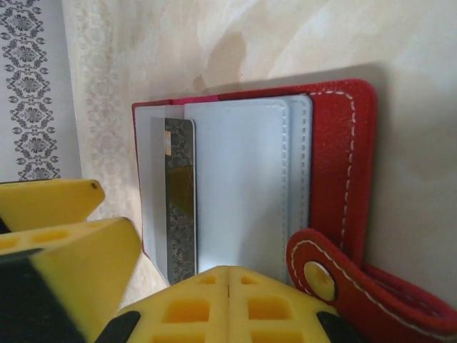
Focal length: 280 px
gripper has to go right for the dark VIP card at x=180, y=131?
No
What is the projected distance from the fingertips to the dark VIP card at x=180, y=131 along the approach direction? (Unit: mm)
Approximately 50 mm
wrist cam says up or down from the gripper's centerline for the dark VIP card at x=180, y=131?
Up
